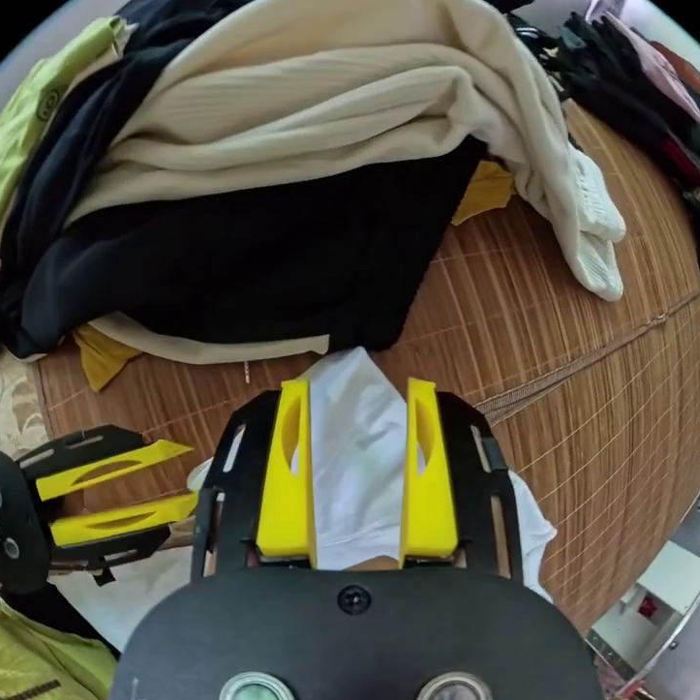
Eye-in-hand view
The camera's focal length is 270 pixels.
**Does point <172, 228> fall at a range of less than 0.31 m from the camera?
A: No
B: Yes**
B

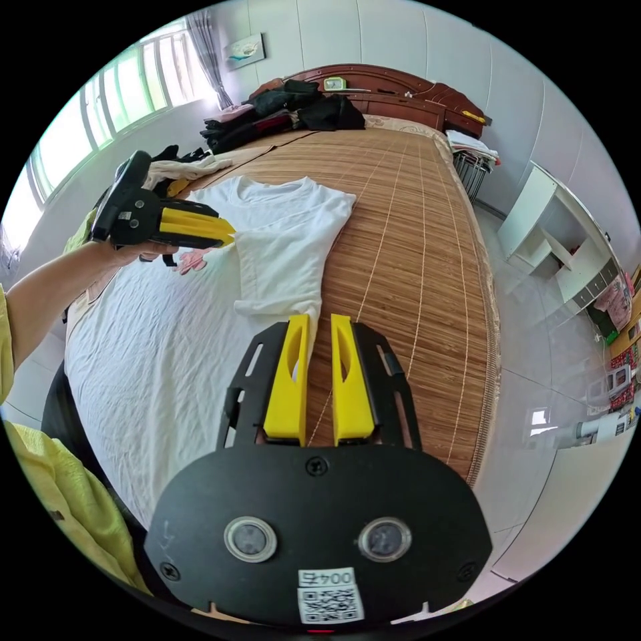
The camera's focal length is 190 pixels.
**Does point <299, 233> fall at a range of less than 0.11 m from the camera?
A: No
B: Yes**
A

